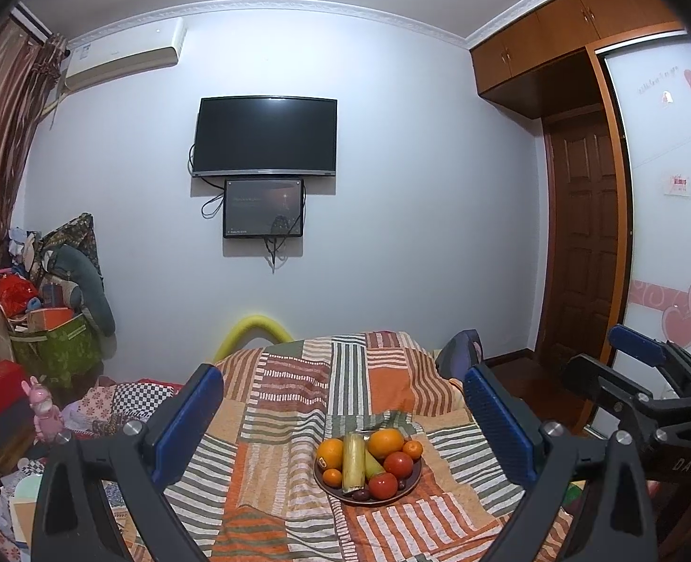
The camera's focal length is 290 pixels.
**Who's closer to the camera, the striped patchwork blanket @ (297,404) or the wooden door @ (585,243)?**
The striped patchwork blanket

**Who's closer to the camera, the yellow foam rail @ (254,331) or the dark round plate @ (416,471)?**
The dark round plate

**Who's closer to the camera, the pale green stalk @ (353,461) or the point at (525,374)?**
The pale green stalk @ (353,461)

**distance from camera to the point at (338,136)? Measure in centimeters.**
144.5 centimeters

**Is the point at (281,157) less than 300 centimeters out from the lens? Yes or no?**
Yes

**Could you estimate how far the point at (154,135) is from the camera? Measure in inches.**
45.9 inches

